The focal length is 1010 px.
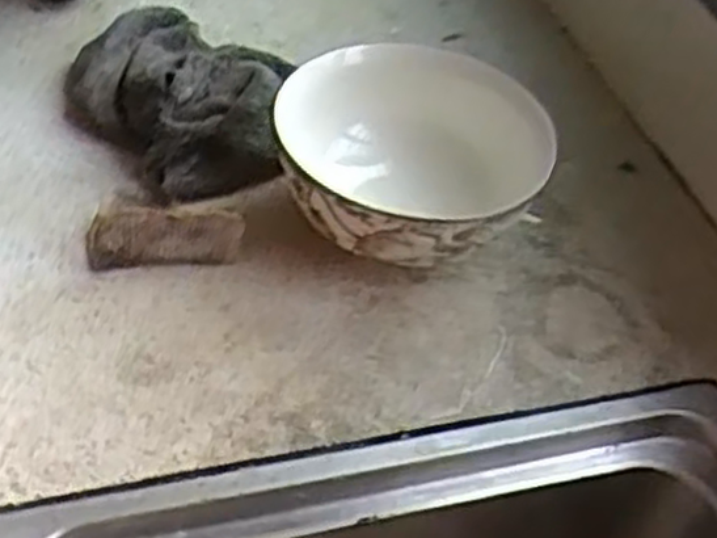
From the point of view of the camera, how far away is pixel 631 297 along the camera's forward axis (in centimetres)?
67.8

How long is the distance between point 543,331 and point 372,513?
0.168 metres

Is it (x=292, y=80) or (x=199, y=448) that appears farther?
(x=292, y=80)

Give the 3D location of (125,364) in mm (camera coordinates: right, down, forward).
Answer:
(-132, 54, 570)

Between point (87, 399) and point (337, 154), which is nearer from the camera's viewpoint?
point (87, 399)

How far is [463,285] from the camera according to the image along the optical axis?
0.660 metres

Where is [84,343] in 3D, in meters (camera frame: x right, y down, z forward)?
(-0.158, 0.043, 0.580)

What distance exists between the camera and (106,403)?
21.49 inches

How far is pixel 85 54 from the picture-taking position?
750mm

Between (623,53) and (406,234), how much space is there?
0.462 m

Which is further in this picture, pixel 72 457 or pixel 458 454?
pixel 458 454

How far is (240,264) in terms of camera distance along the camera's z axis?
63.0 centimetres

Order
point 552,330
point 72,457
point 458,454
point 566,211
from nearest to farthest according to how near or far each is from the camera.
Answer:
point 72,457
point 458,454
point 552,330
point 566,211

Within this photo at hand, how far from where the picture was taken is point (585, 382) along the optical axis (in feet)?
2.040

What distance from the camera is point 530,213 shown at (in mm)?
722

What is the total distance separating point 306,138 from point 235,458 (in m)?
0.234

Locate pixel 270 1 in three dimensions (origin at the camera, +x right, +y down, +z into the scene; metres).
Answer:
(-0.080, -0.243, 0.922)

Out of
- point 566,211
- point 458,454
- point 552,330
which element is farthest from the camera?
point 566,211

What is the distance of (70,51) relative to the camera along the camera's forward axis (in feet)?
2.540

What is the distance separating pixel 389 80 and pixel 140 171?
0.592 feet

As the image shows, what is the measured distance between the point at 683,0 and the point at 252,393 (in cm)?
53.6

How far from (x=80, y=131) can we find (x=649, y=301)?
40.8cm

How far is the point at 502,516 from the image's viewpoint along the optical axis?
1.933ft
